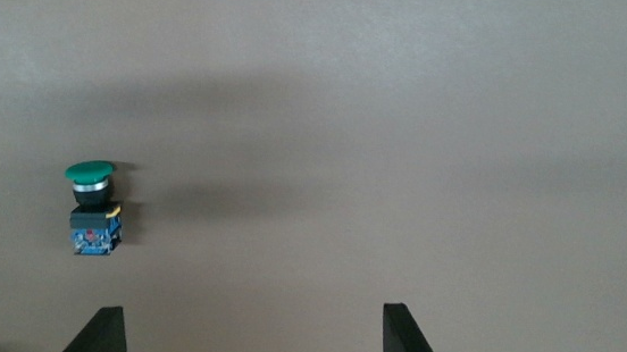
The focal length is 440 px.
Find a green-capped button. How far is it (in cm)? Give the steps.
Position in the image: (90, 173)
Edges: (65, 173), (110, 173)
Apparent size = 110 - 65 = 45 px
Physical size ≈ 3.7 cm
Distance = focal length × physical size / apparent size = 440 × 3.7 / 45 = 36.2 cm
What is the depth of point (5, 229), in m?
0.411
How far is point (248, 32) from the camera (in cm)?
36.6
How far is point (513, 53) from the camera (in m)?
0.361
